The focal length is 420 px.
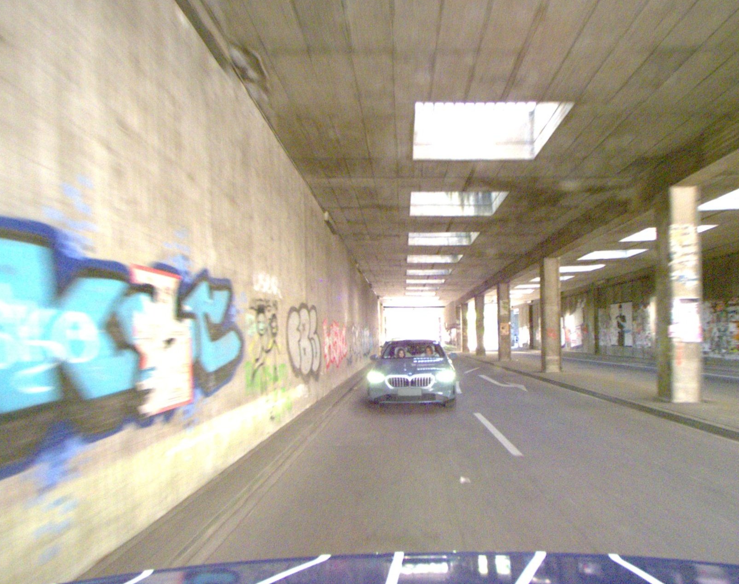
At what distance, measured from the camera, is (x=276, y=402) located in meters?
6.74

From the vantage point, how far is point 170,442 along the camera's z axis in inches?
147

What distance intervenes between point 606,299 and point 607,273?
4267mm

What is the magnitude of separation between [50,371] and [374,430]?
5.51 metres

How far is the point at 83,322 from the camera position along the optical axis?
293 cm

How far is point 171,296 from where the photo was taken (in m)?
3.97

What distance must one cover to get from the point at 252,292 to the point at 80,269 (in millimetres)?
3107

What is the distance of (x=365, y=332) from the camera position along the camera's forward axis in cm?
2230

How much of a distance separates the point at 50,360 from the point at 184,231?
1.92 metres

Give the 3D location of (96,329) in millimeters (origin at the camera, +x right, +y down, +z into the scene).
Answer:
(-1871, 279, 3029)

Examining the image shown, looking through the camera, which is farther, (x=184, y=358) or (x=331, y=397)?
(x=331, y=397)

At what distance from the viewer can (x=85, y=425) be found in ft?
9.25

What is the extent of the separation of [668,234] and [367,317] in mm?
17465

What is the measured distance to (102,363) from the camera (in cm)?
303

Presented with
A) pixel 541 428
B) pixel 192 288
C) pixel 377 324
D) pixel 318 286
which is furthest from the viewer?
pixel 377 324

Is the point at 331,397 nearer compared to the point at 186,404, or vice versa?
the point at 186,404

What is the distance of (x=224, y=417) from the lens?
15.8 ft

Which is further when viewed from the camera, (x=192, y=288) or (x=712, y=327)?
(x=712, y=327)

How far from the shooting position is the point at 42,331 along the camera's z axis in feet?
8.52

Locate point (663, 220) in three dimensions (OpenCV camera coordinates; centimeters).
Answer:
(560, -134, 776)

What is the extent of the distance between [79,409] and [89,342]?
0.44 metres

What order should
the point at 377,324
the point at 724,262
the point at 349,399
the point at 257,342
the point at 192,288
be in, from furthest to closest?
the point at 377,324, the point at 724,262, the point at 349,399, the point at 257,342, the point at 192,288

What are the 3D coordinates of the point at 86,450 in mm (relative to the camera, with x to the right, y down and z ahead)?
(-1849, 1052, 2785)
